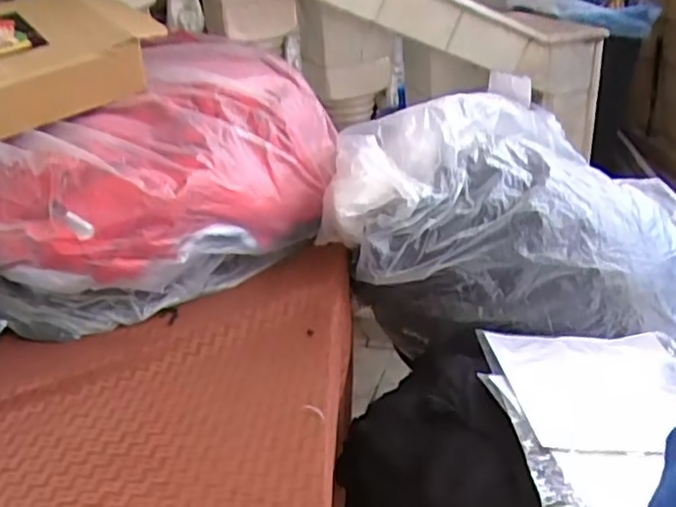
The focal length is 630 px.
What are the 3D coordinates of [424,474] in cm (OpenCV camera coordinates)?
(8.3, 21.3, 60.6)

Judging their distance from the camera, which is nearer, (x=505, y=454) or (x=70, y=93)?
(x=505, y=454)

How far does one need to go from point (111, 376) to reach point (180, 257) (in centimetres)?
15.8

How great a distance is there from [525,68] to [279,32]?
453mm

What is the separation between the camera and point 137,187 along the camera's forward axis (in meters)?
0.68

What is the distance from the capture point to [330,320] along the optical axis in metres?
0.80

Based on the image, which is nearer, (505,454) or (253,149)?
(505,454)

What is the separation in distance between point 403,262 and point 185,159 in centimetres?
30.0

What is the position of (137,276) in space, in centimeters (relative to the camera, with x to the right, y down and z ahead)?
(-23.6, 2.7, 72.4)

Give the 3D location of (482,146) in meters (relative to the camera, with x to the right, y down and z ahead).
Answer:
(0.199, -0.148, 0.877)

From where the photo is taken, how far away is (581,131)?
1247mm

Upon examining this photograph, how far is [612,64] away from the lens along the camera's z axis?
217.1 cm

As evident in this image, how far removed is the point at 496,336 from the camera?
78.3 cm

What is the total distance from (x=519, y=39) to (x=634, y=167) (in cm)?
149.8

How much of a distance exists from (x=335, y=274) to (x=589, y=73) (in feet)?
2.32

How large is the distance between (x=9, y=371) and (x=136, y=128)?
32.4 cm

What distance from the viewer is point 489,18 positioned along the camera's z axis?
121.0 cm

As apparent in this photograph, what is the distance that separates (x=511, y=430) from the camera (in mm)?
586

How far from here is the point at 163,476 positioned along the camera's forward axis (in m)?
0.59

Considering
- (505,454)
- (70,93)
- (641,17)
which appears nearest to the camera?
(505,454)

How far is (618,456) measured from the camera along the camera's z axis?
543mm

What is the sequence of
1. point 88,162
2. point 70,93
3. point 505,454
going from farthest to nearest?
point 70,93, point 88,162, point 505,454

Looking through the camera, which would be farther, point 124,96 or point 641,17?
point 641,17
